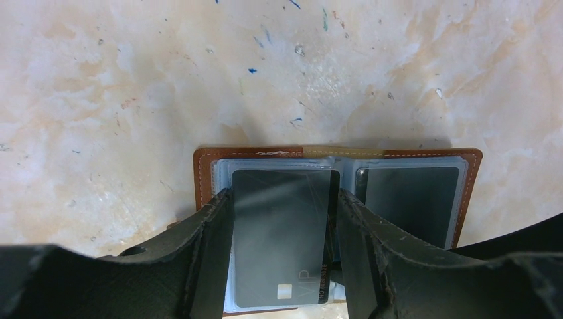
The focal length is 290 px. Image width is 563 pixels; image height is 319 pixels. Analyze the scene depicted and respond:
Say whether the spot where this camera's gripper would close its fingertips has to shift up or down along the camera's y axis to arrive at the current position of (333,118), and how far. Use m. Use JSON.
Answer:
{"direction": "up", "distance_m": 0.042}

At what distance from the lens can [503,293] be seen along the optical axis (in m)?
0.04

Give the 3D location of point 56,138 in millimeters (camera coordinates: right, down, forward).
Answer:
(-111, -10, 136)

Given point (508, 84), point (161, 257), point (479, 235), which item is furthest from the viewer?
point (479, 235)

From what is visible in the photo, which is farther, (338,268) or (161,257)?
(338,268)

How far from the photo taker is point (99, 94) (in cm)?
13.5

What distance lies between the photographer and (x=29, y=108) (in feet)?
0.43

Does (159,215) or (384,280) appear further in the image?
(159,215)

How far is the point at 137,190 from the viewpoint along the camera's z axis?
0.15 m

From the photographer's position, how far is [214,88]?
14.3 centimetres

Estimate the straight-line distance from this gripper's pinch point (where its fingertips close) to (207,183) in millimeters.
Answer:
43

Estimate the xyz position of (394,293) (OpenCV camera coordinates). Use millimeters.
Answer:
(26, 32, 69)

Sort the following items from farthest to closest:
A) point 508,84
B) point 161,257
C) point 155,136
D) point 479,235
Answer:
point 479,235, point 508,84, point 155,136, point 161,257

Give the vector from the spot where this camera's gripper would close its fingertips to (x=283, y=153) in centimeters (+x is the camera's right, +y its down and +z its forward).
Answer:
(-0.2, -2.2, 0.3)

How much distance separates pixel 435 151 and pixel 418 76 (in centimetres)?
4.7

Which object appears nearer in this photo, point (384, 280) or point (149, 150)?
point (384, 280)

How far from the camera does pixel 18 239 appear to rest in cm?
14.6

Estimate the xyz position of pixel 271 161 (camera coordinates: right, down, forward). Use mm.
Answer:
(-8, 1, 145)

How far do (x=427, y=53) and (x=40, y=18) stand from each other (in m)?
0.19

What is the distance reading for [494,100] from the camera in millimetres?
170

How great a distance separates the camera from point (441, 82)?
0.16m

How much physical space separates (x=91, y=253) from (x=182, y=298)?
0.12m

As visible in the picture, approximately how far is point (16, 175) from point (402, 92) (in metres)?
0.20

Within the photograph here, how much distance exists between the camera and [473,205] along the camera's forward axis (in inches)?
7.42

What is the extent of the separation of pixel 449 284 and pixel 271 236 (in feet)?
0.37

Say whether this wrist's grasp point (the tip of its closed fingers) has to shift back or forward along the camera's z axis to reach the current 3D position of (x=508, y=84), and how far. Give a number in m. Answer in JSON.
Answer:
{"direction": "forward", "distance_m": 0.020}

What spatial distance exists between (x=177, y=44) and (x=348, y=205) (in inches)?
4.24
